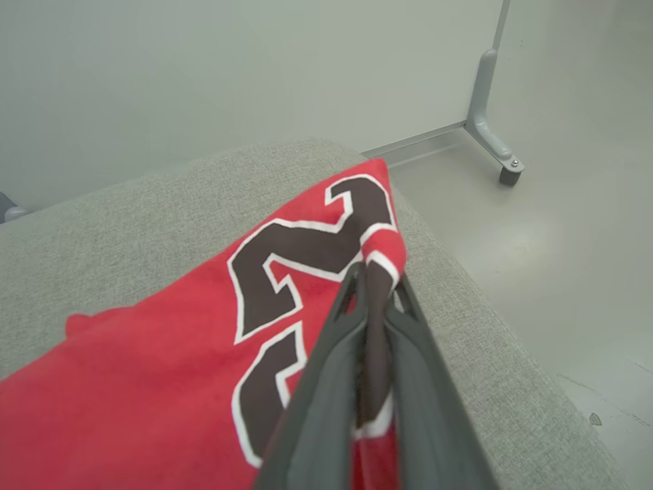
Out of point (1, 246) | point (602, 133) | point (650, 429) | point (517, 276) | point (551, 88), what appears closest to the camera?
point (1, 246)

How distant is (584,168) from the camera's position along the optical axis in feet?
2.665

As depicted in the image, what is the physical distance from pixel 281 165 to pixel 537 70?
1.128 meters

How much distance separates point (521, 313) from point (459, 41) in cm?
56.0

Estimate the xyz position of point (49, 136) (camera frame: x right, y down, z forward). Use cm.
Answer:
(-41.7, -16.4, 53.4)

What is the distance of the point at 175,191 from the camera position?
303mm

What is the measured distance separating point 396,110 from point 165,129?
455 millimetres

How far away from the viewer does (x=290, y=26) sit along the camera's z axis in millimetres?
536

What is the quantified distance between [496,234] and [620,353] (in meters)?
0.326

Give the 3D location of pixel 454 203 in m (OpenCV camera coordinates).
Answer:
(0.320, -0.105, 0.816)

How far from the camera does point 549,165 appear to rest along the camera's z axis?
0.839 meters

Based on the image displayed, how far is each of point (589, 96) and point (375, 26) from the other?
2.762 ft

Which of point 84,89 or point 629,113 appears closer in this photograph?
point 84,89

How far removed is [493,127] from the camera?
93.6cm

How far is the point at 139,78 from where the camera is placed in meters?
0.520

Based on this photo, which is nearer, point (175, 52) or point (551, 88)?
point (175, 52)

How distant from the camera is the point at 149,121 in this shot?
1.869 feet

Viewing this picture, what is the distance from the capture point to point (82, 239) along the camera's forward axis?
0.272 m

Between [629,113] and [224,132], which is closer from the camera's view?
[224,132]

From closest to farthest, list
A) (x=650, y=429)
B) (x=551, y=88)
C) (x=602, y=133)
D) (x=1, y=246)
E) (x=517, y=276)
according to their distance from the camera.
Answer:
(x=1, y=246)
(x=650, y=429)
(x=517, y=276)
(x=602, y=133)
(x=551, y=88)

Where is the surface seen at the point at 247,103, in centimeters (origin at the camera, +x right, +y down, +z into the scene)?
(-13.8, -24.8, 60.3)

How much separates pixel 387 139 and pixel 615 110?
2.434 feet

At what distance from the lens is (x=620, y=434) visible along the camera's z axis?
44.8 cm
